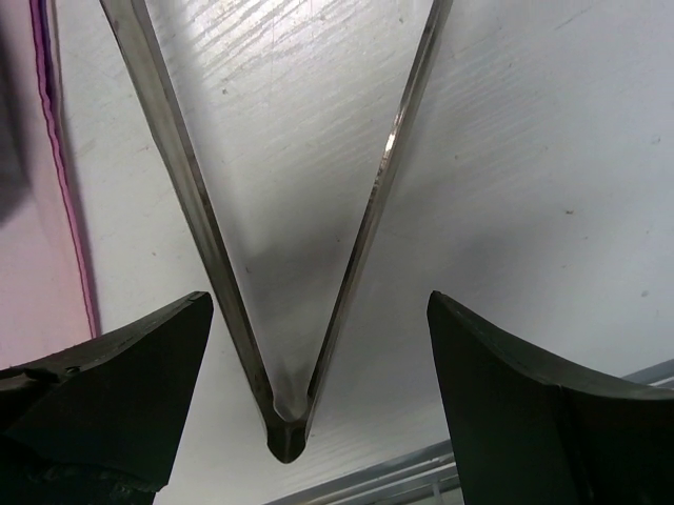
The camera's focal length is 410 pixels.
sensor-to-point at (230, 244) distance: 17.2 cm
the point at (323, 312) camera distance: 18.5 cm
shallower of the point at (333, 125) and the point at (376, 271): the point at (333, 125)
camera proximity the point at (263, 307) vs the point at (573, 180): the point at (573, 180)
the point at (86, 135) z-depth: 15.4 cm
